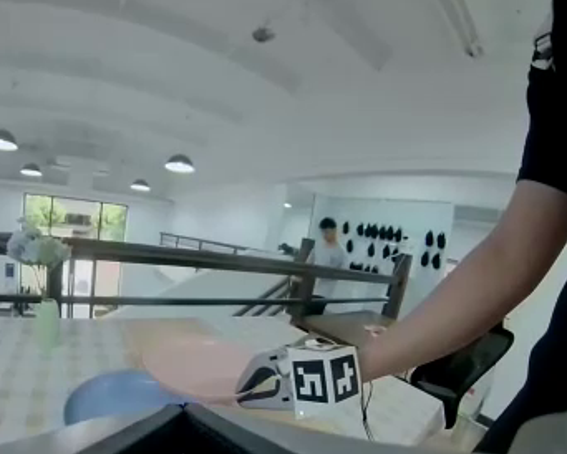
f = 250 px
Question: The surface at (68,206) — depth?
Answer: Roughly 4.32 m

Question: Of the surface at (123,368) and the surface at (269,126), which has the smaller depth?
Answer: The surface at (123,368)

Question: I want to know how far the surface at (299,143) is from the camera.
Answer: Roughly 3.90 m

Question: Give the 3D distance separating the surface at (269,126) and the surface at (226,88).
Answer: Roughly 0.91 m

Question: Please report the distance between the lens and the surface at (221,128).
Answer: Roughly 4.68 m

